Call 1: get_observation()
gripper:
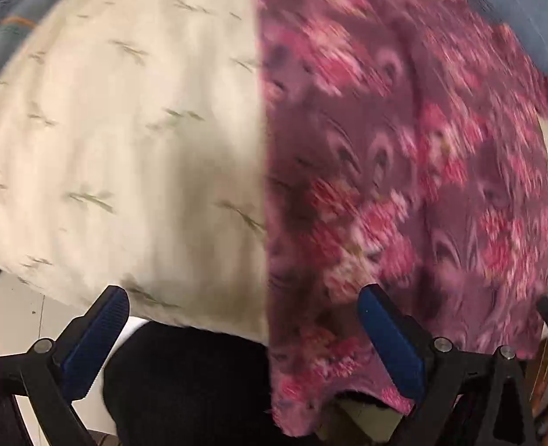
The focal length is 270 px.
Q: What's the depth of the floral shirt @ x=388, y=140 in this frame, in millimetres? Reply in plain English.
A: In this image, the depth of the floral shirt @ x=388, y=140 is roughly 122 millimetres.
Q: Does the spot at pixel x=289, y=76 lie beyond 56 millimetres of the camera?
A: Yes
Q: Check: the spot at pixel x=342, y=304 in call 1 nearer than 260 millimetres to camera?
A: Yes
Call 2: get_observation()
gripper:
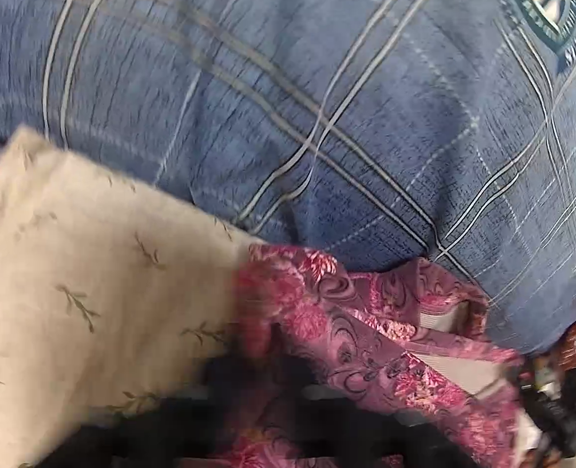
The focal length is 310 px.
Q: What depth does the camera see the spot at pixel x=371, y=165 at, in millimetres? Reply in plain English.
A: The distance between the camera and the spot at pixel x=371, y=165 comes out to 208 millimetres.
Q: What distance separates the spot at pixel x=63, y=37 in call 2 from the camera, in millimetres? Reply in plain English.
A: The camera is separated from the spot at pixel x=63, y=37 in call 2 by 107 millimetres.
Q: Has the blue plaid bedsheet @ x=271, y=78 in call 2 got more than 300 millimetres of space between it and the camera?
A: No
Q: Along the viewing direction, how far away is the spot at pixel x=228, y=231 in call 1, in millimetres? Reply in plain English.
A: The distance from the camera to the spot at pixel x=228, y=231 in call 1 is 108 millimetres.
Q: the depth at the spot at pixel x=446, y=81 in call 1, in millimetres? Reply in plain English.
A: In camera coordinates, the spot at pixel x=446, y=81 in call 1 has a depth of 124 millimetres.
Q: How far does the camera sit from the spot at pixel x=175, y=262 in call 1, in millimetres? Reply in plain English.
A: Judging by eye, the spot at pixel x=175, y=262 in call 1 is 104 millimetres from the camera.
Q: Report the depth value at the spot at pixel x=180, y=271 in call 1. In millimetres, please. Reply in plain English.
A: The distance from the camera to the spot at pixel x=180, y=271 in call 1 is 105 millimetres.
